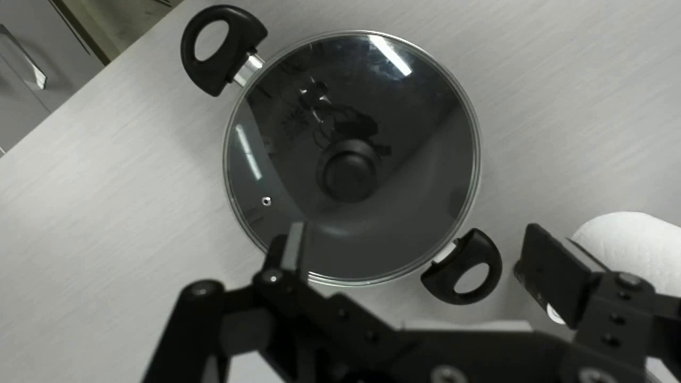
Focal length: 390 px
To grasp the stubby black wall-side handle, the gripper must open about 5.6 cm.
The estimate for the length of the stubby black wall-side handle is 8.2 cm.
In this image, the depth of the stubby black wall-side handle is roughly 39.3 cm.
